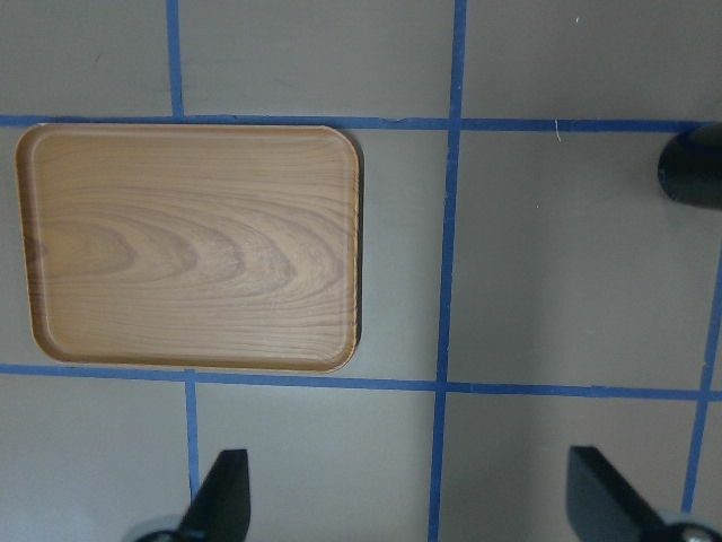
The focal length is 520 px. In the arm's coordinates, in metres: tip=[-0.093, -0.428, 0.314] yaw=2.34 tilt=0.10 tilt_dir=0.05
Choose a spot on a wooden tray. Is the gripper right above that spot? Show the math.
Wooden tray: pixel (186, 245)
Where the gripper would land: (400, 273)
Error right in the picture: about -0.196 m
Error up in the picture: about 0.026 m
Picture right, in the arm's axes = (cos(yaw), sin(yaw)) = (cos(2.34), sin(2.34)) = (-0.696, 0.718)
Picture up, in the arm's axes = (-sin(yaw), cos(yaw)) = (-0.718, -0.696)
Move = error right * picture right + error up * picture up = -0.196 * (-0.696, 0.718) + 0.026 * (-0.718, -0.696) = (0.118, -0.159) m
New position = tip + move = (-0.093, -0.428) + (0.118, -0.159) = (0.025, -0.587) m
Distance to move = sqrt(0.118^2 + (-0.159)^2) = 0.198 m
Lined up (within 0.02 m)? 0.198 >= 0.02, so no
